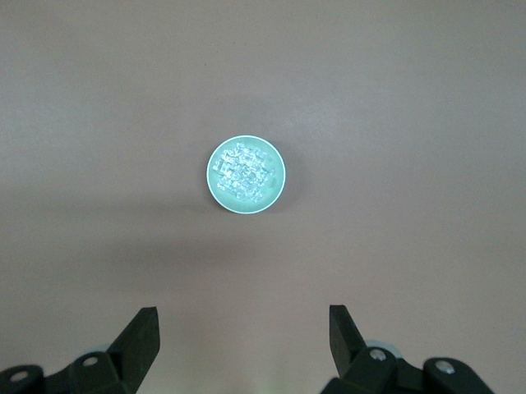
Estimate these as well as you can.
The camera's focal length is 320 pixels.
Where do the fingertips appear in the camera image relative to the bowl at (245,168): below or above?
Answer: The fingertips appear below the bowl at (245,168) in the camera image.
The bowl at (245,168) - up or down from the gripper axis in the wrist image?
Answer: I'd say up.
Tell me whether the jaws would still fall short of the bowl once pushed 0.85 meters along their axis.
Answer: No.
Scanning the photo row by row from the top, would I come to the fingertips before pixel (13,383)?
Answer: Yes.
